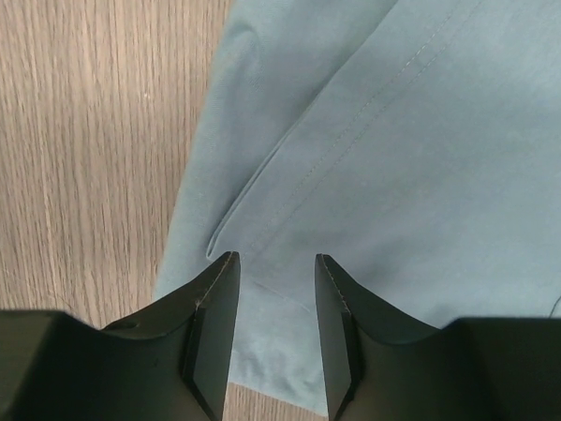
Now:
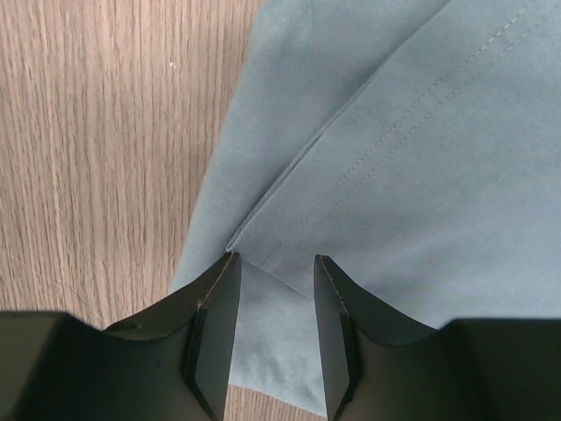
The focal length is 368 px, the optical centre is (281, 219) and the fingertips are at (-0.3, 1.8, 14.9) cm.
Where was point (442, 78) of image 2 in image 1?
[374, 96]
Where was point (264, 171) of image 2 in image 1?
[231, 181]
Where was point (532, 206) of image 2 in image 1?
[462, 200]
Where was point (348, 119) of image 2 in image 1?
[300, 134]
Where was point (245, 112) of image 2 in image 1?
[211, 131]
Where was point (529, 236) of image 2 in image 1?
[465, 226]
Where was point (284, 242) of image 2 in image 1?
[254, 244]
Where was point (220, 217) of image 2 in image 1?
[195, 224]
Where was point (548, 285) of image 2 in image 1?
[490, 270]
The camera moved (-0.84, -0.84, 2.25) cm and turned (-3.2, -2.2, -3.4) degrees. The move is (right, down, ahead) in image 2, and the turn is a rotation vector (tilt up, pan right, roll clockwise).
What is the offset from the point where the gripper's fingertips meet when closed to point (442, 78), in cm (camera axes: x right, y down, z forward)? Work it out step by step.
In image 1: (374, 96)
Lens distortion: small
With the camera's turn undone = (374, 96) rotated by (3.2, 2.2, 3.4) degrees = (399, 78)
Parallax in x = 399 − 442 = -43 px
Pixels from centre = 399 − 281 = 118 px
Depth = (focal length × move right − pixels from centre × move ahead) / parallax = (368 × (-0.84) − 118 × 2.25) / (-43) = (-309.12 − 265.5) / (-43) = -574.62 / (-43) = 13.4 cm
Right of the camera = (x − centre x) × depth / focal length = (442 − 281) × 13.4 / 368 = 5.9 cm
Down from the camera = (y − centre y) × depth / focal length = (78 − 219) × 13.4 / 368 = -5.1 cm
Offset = (right, down, depth) − fingertips = (5.9, -5.1, 13.4) − (-0.3, 1.8, 14.9) = (6.2, -6.9, -1.5) cm
Would the fingertips close on that exact spot? no
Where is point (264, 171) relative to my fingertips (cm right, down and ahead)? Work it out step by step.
In image 1: (231, 181)
Lens distortion: small
With the camera's turn undone = (231, 181) rotated by (3.2, 2.2, 3.4) degrees = (248, 158)
Parallax in x = 248 − 264 = -16 px
Pixels from centre = 248 − 281 = -33 px
Depth = (focal length × move right − pixels from centre × move ahead) / parallax = (368 × (-0.84) − (-33) × 2.25) / (-16) = (-309.12 − (-74.25)) / (-16) = -234.87 / (-16) = 14.7 cm
Right of the camera = (x − centre x) × depth / focal length = (264 − 281) × 14.7 / 368 = -0.7 cm
Down from the camera = (y − centre y) × depth / focal length = (171 − 219) × 14.7 / 368 = -1.9 cm
Offset = (right, down, depth) − fingertips = (-0.7, -1.9, 14.7) − (-0.3, 1.8, 14.9) = (-0.4, -3.7, -0.2) cm
Would the fingertips close on that exact spot? no
